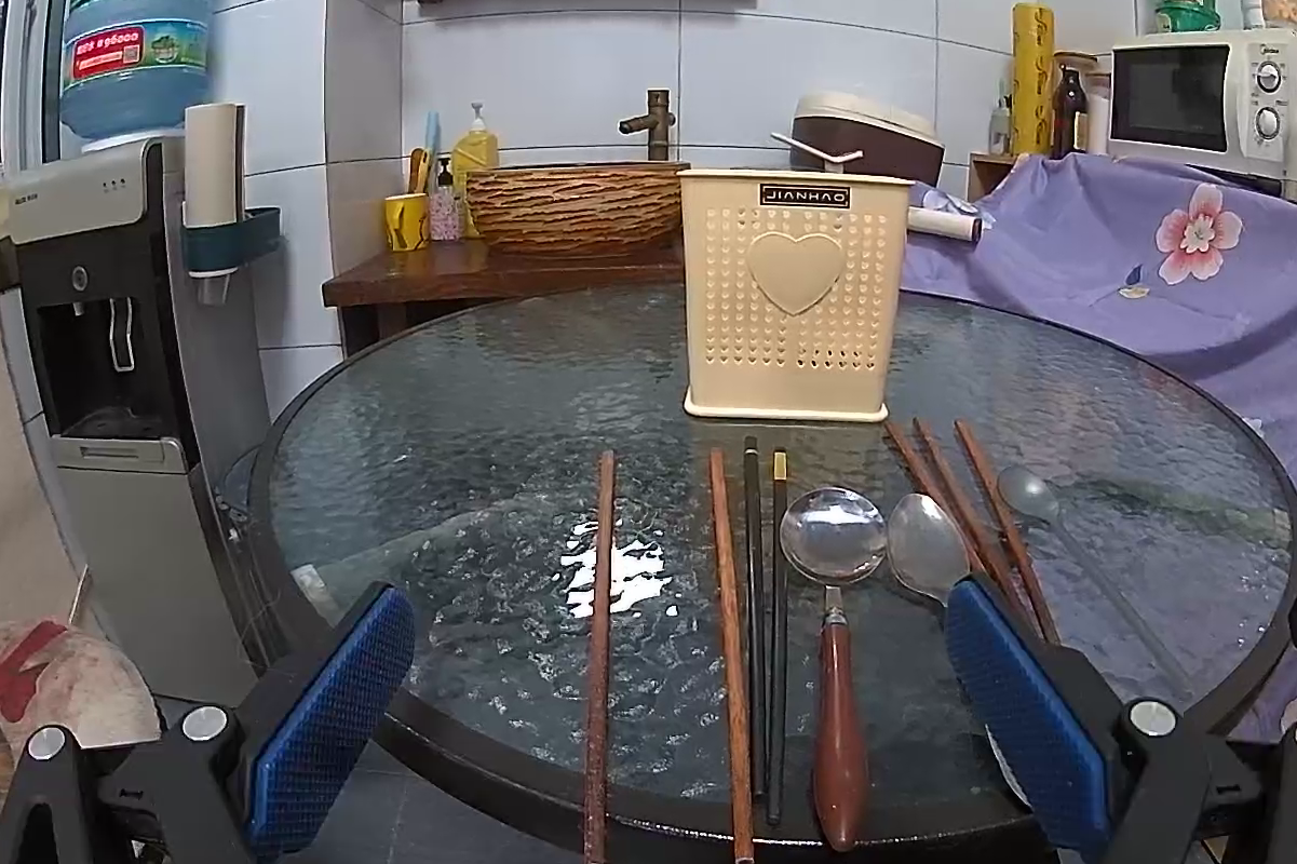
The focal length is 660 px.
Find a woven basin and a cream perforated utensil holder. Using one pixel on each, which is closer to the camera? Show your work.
Woven basin: at (577, 208), depth: about 95.0 cm
Cream perforated utensil holder: at (793, 261), depth: about 39.0 cm
Depths: 39.0 < 95.0
Closer to the camera: cream perforated utensil holder
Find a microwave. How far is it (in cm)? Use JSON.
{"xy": [1196, 96], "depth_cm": 78.0}
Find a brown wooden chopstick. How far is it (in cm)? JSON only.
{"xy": [715, 462], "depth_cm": 35.5}
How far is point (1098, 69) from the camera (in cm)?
104.3
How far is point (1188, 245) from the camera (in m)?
0.75
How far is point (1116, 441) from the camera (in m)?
0.39
